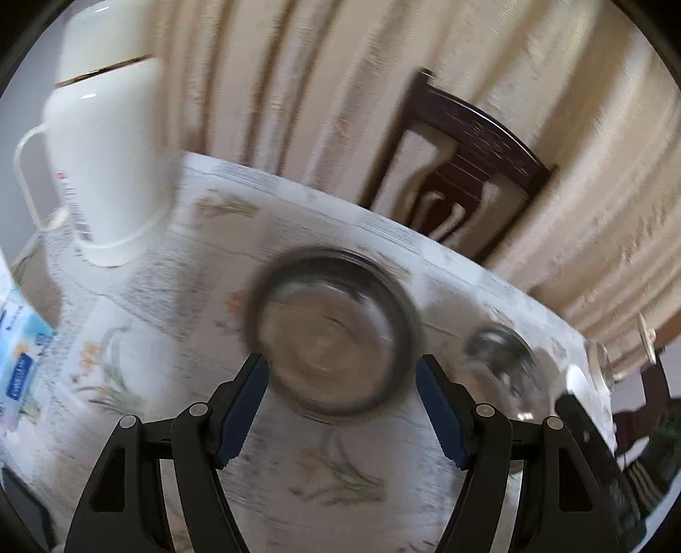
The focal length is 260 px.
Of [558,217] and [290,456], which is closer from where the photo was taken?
[290,456]

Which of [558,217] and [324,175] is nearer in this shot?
[558,217]

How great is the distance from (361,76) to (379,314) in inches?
19.98

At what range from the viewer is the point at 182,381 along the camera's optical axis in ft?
0.542

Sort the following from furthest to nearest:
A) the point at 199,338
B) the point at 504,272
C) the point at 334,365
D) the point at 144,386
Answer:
the point at 504,272 → the point at 334,365 → the point at 199,338 → the point at 144,386

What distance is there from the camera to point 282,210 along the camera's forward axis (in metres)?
0.301

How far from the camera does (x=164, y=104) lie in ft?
0.462

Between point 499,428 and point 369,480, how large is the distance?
157 mm

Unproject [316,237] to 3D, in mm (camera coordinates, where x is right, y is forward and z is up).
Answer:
(-29, 296, 58)

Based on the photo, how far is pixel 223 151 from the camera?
54.1 centimetres

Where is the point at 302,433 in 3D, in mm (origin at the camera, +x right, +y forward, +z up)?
(-29, 177, -111)

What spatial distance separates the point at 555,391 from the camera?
30.1 centimetres

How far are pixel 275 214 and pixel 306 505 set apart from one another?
29.5 cm

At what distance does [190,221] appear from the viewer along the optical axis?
248 mm

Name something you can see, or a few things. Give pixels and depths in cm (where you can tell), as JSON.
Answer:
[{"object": "tall white thermos jug", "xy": [107, 170]}, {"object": "shallow steel dish", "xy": [334, 336], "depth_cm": 23.0}, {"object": "blue tissue pack", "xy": [21, 353]}, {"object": "dark wooden chair", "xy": [460, 170], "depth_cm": 50.9}, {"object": "deeper steel bowl", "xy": [500, 362], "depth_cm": 25.1}]

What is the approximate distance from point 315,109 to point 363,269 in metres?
0.403

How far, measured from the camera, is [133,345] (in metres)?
0.161

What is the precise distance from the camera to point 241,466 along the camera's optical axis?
0.481ft
